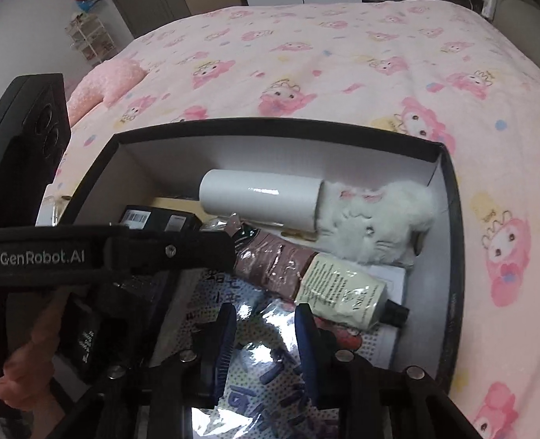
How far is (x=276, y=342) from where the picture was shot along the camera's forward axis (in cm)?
14.5

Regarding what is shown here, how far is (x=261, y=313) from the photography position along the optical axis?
0.517 feet

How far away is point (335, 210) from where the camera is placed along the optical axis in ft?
0.551

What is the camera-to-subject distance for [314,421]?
0.112 metres

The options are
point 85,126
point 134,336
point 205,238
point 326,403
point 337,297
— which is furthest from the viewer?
point 85,126

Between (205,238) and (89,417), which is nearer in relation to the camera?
(89,417)

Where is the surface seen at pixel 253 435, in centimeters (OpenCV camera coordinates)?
(-1.1, 14.3, 11.3)

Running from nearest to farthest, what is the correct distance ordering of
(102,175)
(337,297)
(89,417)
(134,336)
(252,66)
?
(89,417) < (337,297) < (134,336) < (102,175) < (252,66)

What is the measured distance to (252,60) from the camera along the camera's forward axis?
0.393 metres

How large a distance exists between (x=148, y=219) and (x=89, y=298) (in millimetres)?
108

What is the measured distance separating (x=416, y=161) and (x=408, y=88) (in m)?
0.201

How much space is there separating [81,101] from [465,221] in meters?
0.913

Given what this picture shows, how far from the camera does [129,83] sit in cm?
48.5

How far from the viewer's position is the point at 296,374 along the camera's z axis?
0.131 meters

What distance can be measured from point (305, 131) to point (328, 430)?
19.8 centimetres

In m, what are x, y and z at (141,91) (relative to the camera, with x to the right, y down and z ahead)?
(-0.287, -0.301, 0.442)

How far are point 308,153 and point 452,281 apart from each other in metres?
0.125

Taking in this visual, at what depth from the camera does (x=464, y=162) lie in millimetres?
179

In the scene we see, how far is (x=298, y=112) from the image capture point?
0.292 metres

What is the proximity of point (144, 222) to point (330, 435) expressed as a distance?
0.796ft

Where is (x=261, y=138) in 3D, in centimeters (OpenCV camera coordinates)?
(-0.6, -6.0, 17.1)

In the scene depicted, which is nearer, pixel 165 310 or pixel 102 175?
pixel 165 310

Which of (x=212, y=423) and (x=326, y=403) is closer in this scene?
(x=326, y=403)
